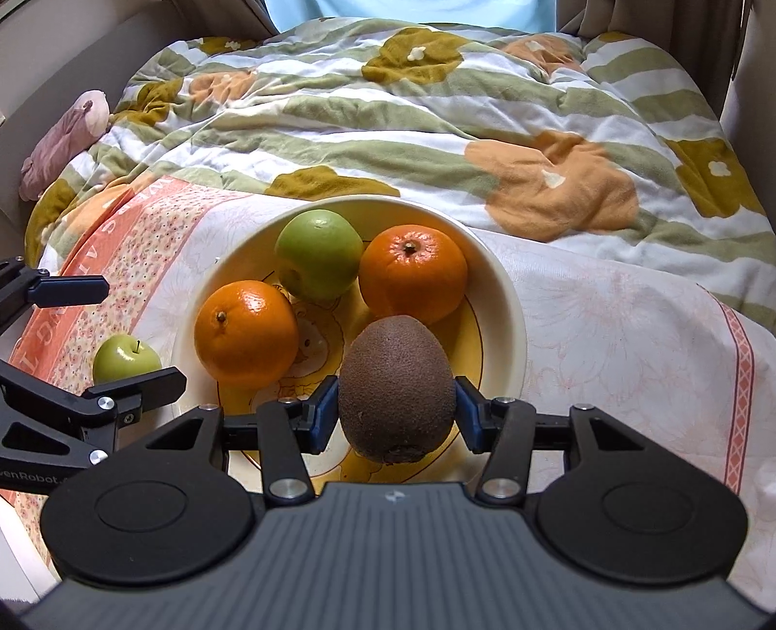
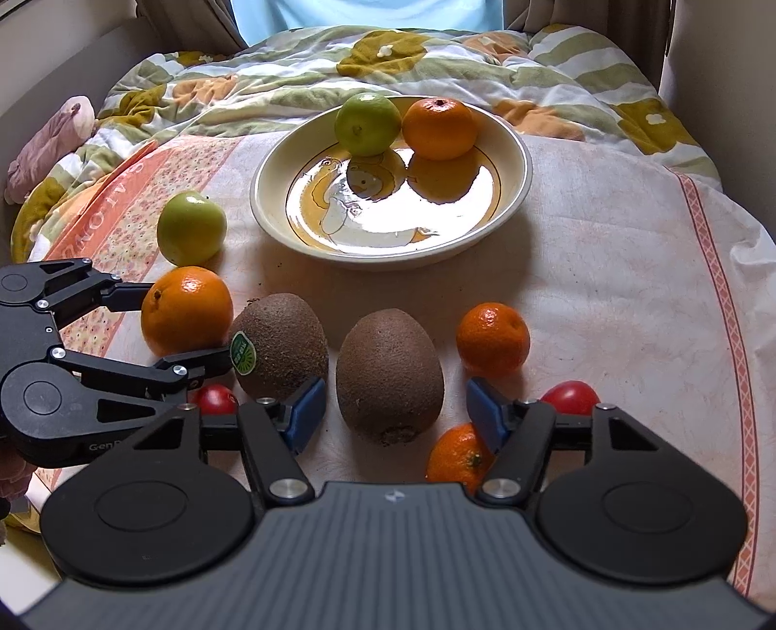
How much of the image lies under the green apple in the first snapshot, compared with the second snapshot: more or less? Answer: less
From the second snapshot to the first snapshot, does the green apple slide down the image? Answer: yes
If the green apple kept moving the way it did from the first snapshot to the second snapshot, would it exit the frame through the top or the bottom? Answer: the top
